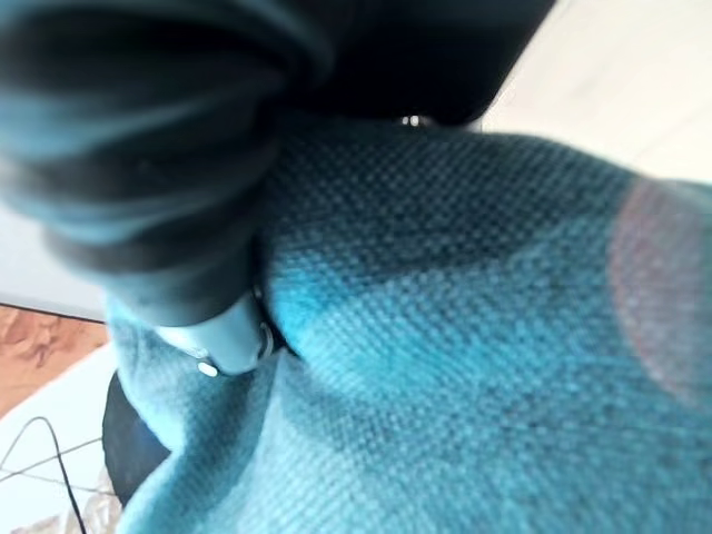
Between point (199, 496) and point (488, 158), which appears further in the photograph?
point (199, 496)

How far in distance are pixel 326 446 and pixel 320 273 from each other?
35 mm

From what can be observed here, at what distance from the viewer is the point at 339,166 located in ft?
0.20

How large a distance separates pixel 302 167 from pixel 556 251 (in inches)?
1.80

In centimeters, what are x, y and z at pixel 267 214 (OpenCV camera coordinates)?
(-1.3, -1.3, 6.6)

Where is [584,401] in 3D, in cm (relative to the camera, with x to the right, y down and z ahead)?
(4.0, 1.9, 5.7)

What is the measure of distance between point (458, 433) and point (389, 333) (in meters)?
0.02

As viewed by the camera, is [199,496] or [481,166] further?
[199,496]

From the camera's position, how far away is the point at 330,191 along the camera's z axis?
0.06m

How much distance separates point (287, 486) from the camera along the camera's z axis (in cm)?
7.3

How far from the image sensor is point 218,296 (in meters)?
0.07

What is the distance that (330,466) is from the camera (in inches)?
2.71

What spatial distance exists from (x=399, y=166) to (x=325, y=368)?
0.04m

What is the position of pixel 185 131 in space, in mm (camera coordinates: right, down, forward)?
(-22, -22, 50)

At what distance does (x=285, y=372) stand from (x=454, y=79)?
65mm

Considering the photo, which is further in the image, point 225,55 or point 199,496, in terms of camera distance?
point 199,496

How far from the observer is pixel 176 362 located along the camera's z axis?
0.293 feet

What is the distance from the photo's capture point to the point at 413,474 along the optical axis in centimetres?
6.4

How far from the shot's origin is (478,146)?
61 millimetres

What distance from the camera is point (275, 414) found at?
0.261ft
